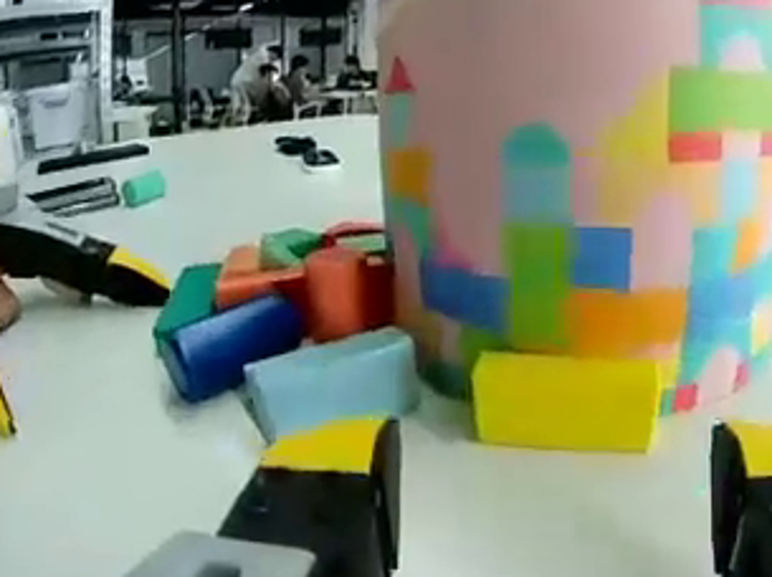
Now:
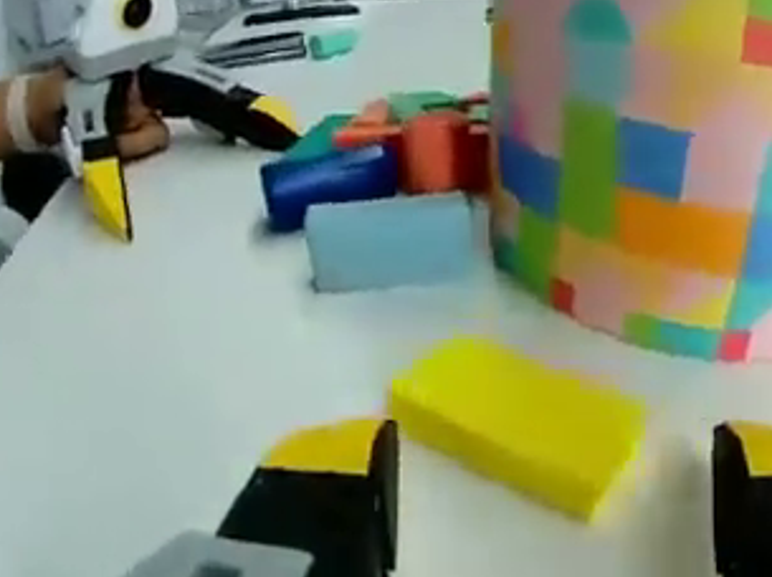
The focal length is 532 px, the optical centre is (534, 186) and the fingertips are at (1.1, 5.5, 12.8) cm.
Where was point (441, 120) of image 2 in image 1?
[341, 257]
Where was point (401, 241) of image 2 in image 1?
[346, 385]
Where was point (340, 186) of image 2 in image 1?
[253, 340]
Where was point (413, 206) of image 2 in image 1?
[350, 347]
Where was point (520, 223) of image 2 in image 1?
[460, 343]
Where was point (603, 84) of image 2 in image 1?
[547, 201]
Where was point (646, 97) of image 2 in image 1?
[589, 206]
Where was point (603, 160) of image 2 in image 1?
[554, 268]
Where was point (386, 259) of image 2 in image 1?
[332, 406]
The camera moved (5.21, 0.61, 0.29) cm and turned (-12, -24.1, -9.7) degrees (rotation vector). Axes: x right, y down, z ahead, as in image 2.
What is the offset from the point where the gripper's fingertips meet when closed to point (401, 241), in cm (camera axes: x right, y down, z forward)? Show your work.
Same point in image 1: (346, 385)
Lens distortion: too large to triangulate
Depth by eye ≈ 17.9 cm
Right of the camera = (x - centre x) * depth / focal length = (401 - 534) * 17.9 / 532 = -4.5 cm
Down from the camera = (y - centre y) * depth / focal length = (241 - 186) * 17.9 / 532 = 1.9 cm
Offset = (right, down, depth) - fingertips = (-4.5, 1.9, 17.9) - (1.1, 5.5, 12.8) = (-5.6, -3.6, 5.1) cm
If I closed now, would that point be between the fingertips? no
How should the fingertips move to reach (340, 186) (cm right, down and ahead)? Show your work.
Same point in image 1: (253, 340)
Lens distortion: too large to triangulate
Depth by eye ≈ 21.6 cm
Right of the camera ≈ -8.3 cm
Down from the camera ≈ 0.0 cm
Offset = (right, down, depth) - fingertips = (-8.3, 0.0, 21.6) - (1.1, 5.5, 12.8) = (-9.4, -5.5, 8.8) cm
If I closed now, would that point be between the fingertips? no
